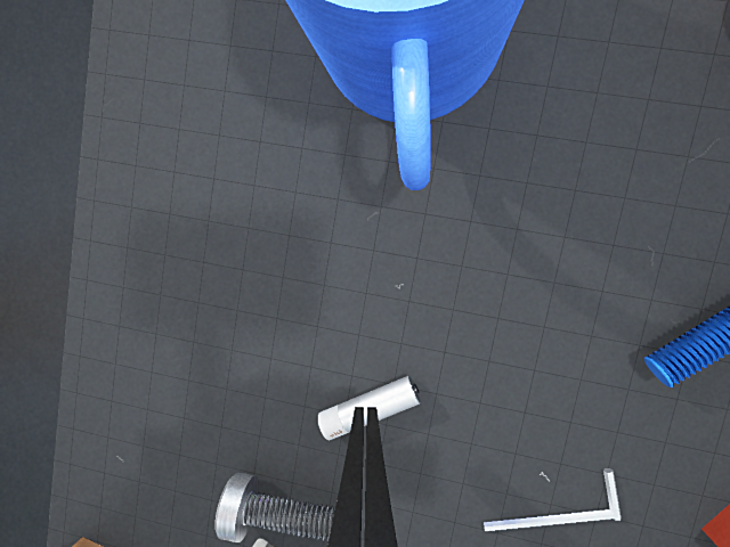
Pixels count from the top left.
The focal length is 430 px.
Query: distance left right from fingers to the hex key in meters? Reply in plain English.
Result: For the fingers to line up with the hex key, the hand should shift 0.099 m right.
Query: Is the gripper going to be short of point (63, 414) even after moving 0.11 m in the direction it points? Return a boolean.
Result: false
Query: How far does the arm still need to advance before the fingertips are even with the bolt seen at (267, 512) in meters? Reply in plain English.
Result: The gripper's remaining advance to be level with the bolt seen at (267, 512) is 0.020 m.
